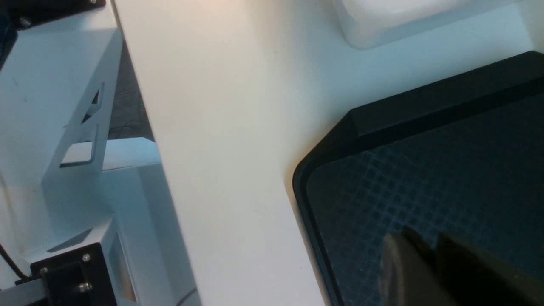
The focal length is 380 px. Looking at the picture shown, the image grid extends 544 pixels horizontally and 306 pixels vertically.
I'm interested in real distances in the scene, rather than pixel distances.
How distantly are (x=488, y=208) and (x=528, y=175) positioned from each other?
4.6cm

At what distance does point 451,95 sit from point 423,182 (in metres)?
0.078

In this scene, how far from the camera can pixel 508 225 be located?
34.2cm

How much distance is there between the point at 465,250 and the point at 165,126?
0.964 ft

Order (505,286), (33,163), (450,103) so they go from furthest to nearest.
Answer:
(33,163) → (450,103) → (505,286)

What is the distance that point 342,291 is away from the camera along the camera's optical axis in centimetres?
34.0

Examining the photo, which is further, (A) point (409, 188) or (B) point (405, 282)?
(A) point (409, 188)

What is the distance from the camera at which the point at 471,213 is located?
341 mm

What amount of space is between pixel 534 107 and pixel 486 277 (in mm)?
315

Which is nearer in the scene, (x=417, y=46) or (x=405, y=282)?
(x=405, y=282)

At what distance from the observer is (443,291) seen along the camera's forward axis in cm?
8.8

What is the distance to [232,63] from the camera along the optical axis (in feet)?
1.172

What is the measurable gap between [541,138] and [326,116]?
191 mm

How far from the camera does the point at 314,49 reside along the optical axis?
0.358m

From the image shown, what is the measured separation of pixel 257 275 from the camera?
1.142 ft

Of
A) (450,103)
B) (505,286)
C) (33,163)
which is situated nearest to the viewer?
(505,286)

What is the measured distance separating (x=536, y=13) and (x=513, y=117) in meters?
0.101

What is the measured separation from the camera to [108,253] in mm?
416

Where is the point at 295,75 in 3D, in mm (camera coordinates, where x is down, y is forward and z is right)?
(-75, 356, 21)

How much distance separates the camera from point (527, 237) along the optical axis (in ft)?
1.119

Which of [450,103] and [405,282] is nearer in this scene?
[405,282]

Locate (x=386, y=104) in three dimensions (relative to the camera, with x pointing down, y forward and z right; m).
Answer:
(-0.045, 0.333, 0.098)

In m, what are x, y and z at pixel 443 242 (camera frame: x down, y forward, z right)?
(0.026, 0.116, 0.051)
